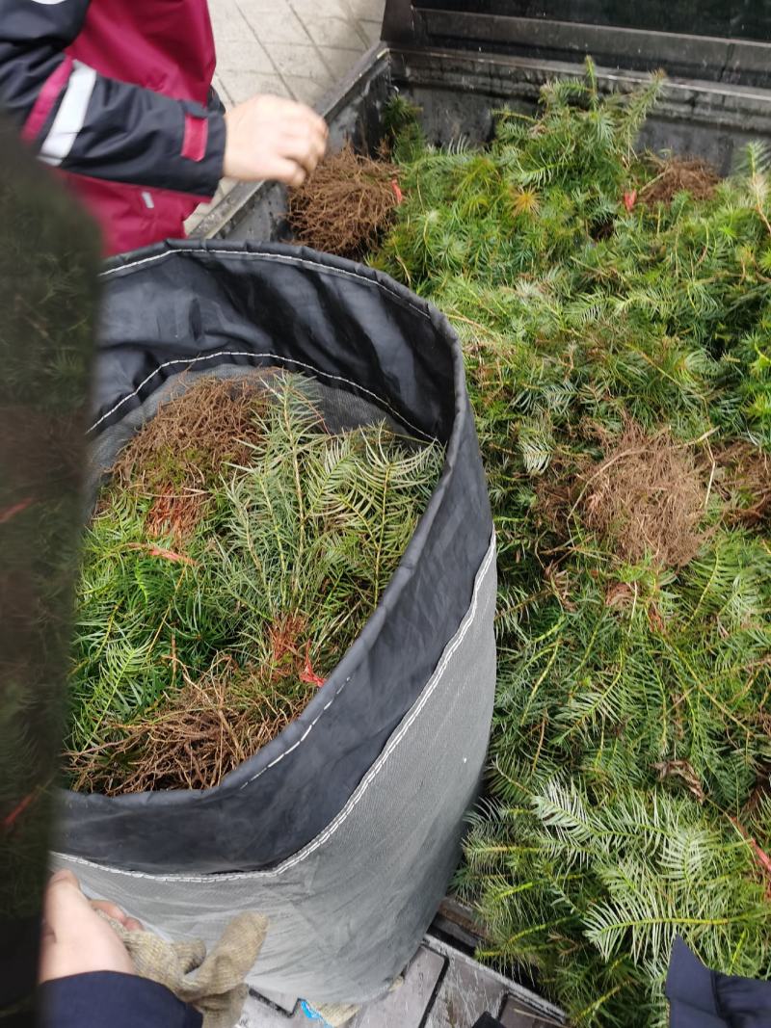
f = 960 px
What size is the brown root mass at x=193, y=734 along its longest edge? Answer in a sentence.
The span of the brown root mass at x=193, y=734 along its longest direction is 236 mm.

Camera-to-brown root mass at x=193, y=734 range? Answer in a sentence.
In camera coordinates, the brown root mass at x=193, y=734 has a depth of 850 mm.

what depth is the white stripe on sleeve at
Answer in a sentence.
From the lens, the white stripe on sleeve is about 1024 mm away.

